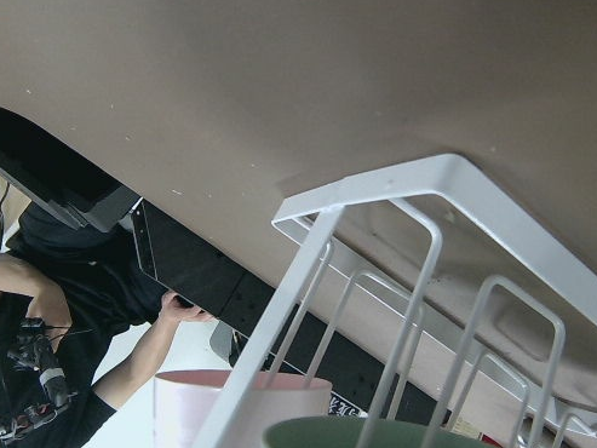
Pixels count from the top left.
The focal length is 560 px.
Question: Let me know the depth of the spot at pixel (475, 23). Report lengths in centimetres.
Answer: That's 11.7 centimetres.

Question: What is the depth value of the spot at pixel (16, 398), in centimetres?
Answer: The depth is 130.8 centimetres.

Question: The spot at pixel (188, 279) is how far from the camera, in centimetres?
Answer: I'd say 46.3 centimetres.

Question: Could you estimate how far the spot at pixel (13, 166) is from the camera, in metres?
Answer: Around 0.436 metres.

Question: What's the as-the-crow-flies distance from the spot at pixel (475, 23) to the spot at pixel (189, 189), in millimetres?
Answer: About 257 millimetres.

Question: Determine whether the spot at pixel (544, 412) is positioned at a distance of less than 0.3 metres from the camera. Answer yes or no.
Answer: Yes

